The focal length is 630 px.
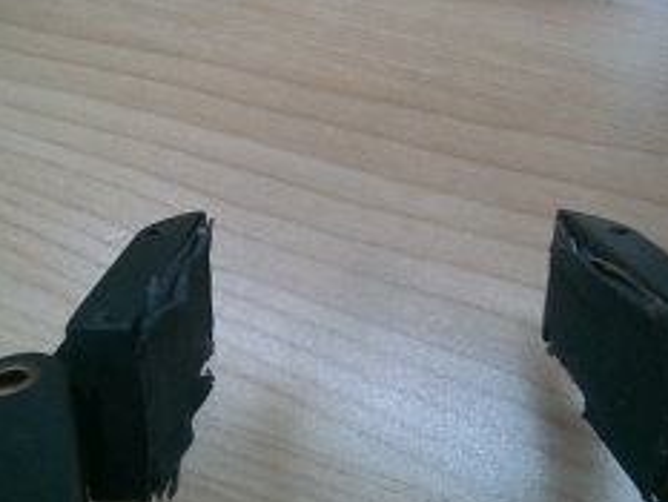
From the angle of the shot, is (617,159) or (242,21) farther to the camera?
(242,21)

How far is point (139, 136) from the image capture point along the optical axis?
163 mm

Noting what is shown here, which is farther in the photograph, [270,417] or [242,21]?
[242,21]

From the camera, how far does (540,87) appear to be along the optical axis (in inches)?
5.92

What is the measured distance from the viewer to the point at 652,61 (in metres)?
0.149

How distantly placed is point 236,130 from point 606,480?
0.111 m

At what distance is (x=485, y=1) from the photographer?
0.555ft

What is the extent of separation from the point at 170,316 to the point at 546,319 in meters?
0.072

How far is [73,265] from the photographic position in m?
0.144

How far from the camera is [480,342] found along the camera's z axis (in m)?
0.121

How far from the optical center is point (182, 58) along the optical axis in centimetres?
17.6

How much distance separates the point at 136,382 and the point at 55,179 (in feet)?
0.357

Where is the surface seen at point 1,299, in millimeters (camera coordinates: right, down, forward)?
(-76, 11, 142)

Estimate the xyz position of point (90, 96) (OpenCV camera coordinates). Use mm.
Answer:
(-69, -44, 173)

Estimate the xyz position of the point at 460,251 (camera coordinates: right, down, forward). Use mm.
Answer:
(26, 0, 131)

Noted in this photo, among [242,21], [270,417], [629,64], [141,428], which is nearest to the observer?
[141,428]

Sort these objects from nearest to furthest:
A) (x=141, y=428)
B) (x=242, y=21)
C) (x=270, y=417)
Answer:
(x=141, y=428) < (x=270, y=417) < (x=242, y=21)

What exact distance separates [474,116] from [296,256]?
5.5cm

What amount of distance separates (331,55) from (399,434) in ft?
0.334

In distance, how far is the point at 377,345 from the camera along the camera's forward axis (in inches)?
4.86

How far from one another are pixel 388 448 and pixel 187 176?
8.1 cm

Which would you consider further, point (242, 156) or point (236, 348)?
point (242, 156)

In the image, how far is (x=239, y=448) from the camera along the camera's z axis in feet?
0.384
